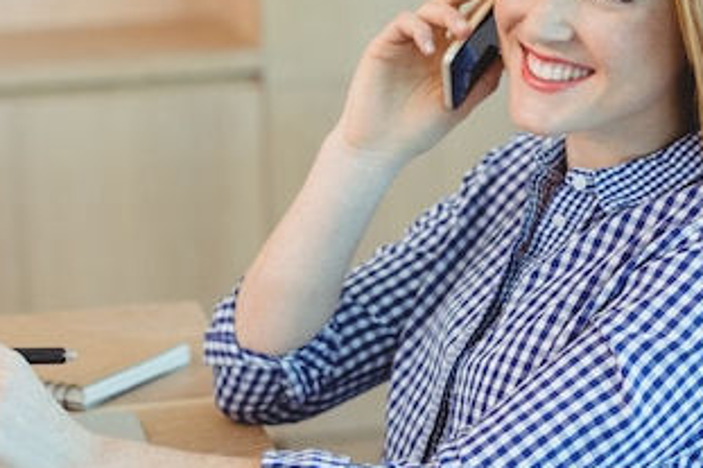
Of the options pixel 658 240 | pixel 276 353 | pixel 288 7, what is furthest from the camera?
pixel 288 7

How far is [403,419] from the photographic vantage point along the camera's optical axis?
170 centimetres

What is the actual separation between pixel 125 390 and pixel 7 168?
5.04ft

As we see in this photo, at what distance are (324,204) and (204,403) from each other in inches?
8.7

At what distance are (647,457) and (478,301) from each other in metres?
0.32

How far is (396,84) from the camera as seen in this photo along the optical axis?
1.79 m

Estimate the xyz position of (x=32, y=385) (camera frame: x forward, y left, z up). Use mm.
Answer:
(1384, 229, -109)

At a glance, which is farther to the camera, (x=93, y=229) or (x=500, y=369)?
(x=93, y=229)

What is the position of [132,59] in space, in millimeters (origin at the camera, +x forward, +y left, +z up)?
(3298, 377, 300)

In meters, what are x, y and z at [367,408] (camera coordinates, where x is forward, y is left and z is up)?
(3.49, -0.03, -0.32)

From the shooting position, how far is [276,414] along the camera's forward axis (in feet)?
5.80

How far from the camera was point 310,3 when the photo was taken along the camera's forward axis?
10.9 ft

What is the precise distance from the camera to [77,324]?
2030mm

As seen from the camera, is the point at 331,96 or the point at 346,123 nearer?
the point at 346,123

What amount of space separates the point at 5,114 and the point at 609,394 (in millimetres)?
2059

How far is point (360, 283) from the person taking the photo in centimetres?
184

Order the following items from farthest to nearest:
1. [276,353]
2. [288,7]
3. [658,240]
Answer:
1. [288,7]
2. [276,353]
3. [658,240]

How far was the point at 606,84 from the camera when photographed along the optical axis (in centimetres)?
154

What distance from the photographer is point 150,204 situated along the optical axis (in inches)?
133

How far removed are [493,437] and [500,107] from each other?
6.79ft

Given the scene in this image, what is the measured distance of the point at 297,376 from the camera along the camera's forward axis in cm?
178

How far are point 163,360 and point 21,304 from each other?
1551 millimetres
